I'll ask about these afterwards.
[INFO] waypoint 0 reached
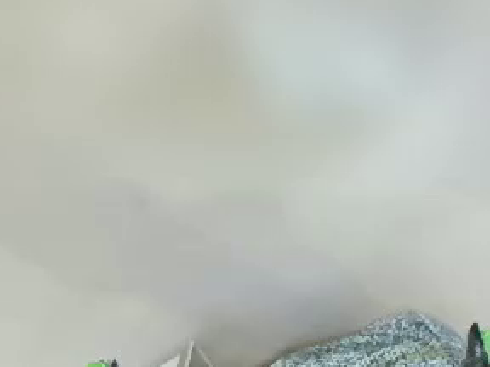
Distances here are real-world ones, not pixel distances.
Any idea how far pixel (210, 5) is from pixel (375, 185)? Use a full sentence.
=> Going straight from pixel (210, 5) to pixel (375, 185) covers 10.4 centimeters.
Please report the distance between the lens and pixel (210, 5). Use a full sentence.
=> The distance from the camera to pixel (210, 5) is 26.1 centimeters.
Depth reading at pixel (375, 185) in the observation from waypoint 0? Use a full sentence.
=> The camera depth at pixel (375, 185) in the observation from waypoint 0 is 24.2 centimeters.
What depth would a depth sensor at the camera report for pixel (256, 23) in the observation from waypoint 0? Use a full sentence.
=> Pixel (256, 23) in the observation from waypoint 0 sits 25.7 centimeters from the camera.
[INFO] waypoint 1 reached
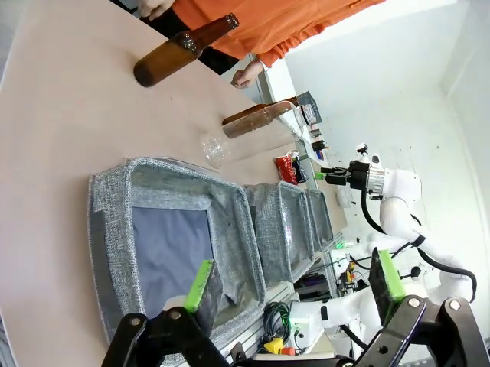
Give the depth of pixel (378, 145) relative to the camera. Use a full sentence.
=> Pixel (378, 145) is at a depth of 308.8 centimeters.
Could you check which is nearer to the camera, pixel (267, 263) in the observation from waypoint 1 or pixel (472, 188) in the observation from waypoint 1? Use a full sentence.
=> Between pixel (267, 263) in the observation from waypoint 1 and pixel (472, 188) in the observation from waypoint 1, the lens is nearest to pixel (267, 263) in the observation from waypoint 1.
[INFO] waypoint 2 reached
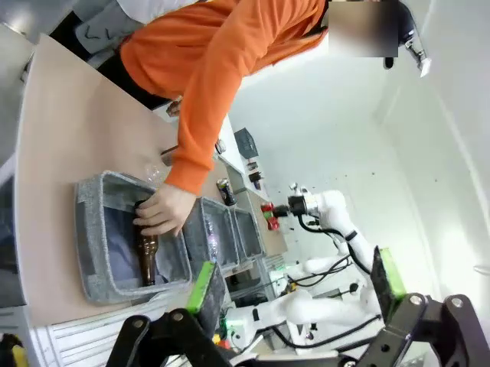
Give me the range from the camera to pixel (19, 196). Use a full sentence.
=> Pixel (19, 196) sits 33.4 centimeters from the camera.
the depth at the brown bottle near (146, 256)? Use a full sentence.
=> The camera depth at the brown bottle near (146, 256) is 57.5 centimeters.
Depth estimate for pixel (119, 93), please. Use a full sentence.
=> The z-distance from the camera to pixel (119, 93) is 71.4 centimeters.
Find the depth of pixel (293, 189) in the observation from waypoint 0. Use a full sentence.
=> Seen from the camera, pixel (293, 189) in the observation from waypoint 0 lies at a depth of 24.7 centimeters.
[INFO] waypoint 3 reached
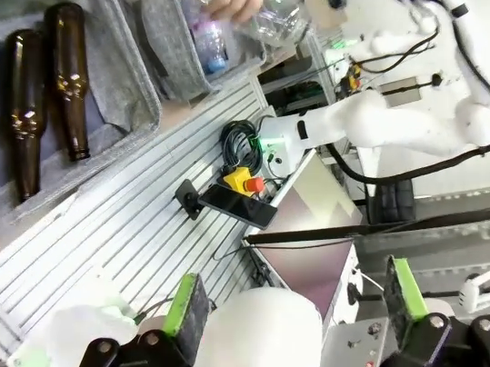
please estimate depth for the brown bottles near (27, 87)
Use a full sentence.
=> The photo places the brown bottles near (27, 87) at a depth of 27.7 centimeters.
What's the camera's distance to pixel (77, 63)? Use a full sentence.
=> Pixel (77, 63) has a depth from the camera of 33.5 centimeters.
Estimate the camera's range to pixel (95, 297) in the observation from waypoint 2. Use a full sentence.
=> Looking through the camera, pixel (95, 297) in the observation from waypoint 2 is about 40.1 centimeters away.
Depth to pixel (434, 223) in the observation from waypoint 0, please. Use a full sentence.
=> Pixel (434, 223) in the observation from waypoint 0 lies at roughly 23.6 centimeters from the camera.
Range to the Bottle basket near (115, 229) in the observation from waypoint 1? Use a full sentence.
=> The photo places the Bottle basket near (115, 229) in the observation from waypoint 1 at a depth of 25.7 centimeters.
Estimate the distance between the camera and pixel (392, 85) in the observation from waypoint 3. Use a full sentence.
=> Along the camera's viewing axis, pixel (392, 85) in the observation from waypoint 3 is 228.3 centimeters out.
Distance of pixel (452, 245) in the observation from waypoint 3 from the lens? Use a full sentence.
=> Measured from the camera, pixel (452, 245) in the observation from waypoint 3 is 287.3 centimeters away.
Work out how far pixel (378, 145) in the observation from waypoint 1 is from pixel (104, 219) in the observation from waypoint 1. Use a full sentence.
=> A straight line from pixel (378, 145) in the observation from waypoint 1 to pixel (104, 219) in the observation from waypoint 1 would be 337.4 centimeters long.
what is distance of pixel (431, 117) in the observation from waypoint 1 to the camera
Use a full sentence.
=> Judging by eye, pixel (431, 117) in the observation from waypoint 1 is 276.8 centimeters from the camera.
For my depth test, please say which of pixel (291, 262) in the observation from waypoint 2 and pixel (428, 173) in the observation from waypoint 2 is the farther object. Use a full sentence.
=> As for pixel (291, 262) in the observation from waypoint 2 and pixel (428, 173) in the observation from waypoint 2, the farther away is pixel (291, 262) in the observation from waypoint 2.
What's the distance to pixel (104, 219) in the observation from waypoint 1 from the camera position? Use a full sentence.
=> The distance between the camera and pixel (104, 219) in the observation from waypoint 1 comes out to 26.7 centimeters.
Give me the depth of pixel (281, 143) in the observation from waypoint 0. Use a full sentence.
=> The camera is separated from pixel (281, 143) in the observation from waypoint 0 by 25.0 centimeters.
